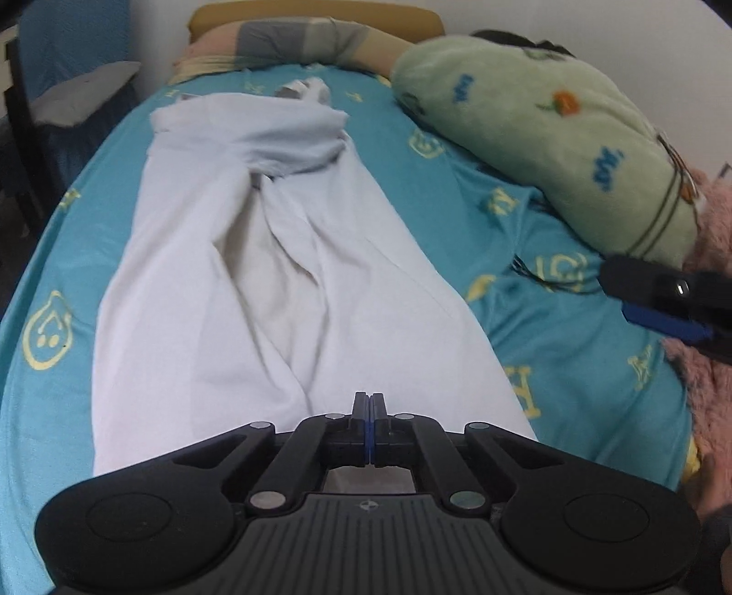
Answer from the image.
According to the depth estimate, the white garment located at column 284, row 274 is 25 centimeters from the camera.
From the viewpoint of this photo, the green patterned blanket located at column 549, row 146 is 35 centimeters away.
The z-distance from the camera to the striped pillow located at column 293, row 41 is 59 centimeters.
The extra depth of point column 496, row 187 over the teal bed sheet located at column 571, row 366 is 16 centimeters.
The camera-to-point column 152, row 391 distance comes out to 17 centimeters.
